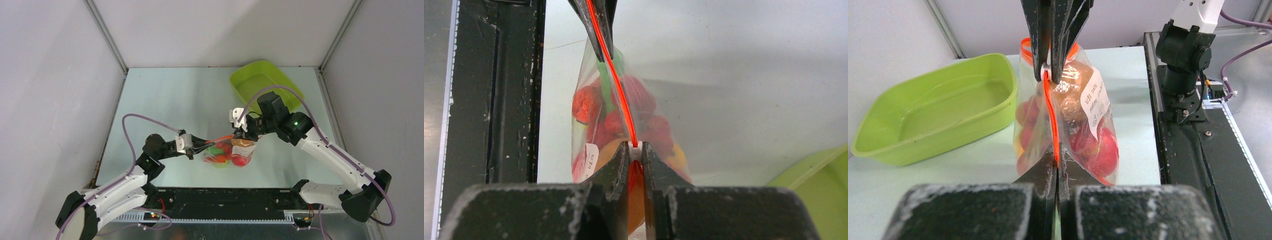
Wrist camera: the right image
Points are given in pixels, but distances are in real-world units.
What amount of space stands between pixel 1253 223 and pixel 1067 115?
29.4 cm

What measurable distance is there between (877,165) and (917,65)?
14.63 inches

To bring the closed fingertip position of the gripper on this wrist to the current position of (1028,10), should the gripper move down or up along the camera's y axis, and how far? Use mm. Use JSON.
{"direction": "up", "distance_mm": 100}

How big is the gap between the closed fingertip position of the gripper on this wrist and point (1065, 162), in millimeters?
44

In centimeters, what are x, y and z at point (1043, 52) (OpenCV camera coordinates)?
(-1.5, -5.5, 17.4)

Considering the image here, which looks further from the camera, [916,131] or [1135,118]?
[916,131]

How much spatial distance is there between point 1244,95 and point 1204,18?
0.688ft

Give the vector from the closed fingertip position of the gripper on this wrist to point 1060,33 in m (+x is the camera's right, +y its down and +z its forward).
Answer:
(0.001, -0.085, 0.014)

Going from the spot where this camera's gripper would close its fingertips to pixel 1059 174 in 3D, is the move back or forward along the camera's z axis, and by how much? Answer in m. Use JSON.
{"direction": "back", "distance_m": 0.058}

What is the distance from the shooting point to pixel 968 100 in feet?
1.986

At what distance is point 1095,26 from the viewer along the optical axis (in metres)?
0.719

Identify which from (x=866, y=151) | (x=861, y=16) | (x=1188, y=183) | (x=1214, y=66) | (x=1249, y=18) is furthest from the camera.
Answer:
(x=1249, y=18)

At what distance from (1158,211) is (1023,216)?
20mm

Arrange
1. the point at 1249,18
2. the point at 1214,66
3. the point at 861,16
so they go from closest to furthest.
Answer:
1. the point at 1214,66
2. the point at 861,16
3. the point at 1249,18

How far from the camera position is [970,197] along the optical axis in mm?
33

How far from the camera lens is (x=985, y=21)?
2.556 feet

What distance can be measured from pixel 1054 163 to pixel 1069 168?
11 mm

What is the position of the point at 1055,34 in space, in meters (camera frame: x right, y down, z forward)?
(-0.005, -0.065, 0.163)

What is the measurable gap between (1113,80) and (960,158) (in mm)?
406

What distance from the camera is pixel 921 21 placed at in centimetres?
72.7

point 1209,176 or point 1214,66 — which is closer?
point 1209,176

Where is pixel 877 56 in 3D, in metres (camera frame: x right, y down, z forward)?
(-0.513, -0.178, 0.594)

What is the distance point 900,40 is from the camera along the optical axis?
0.655m

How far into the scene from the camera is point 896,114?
567mm

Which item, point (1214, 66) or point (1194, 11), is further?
point (1214, 66)

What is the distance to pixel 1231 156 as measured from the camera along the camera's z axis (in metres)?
0.347

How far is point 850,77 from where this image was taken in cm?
53.3
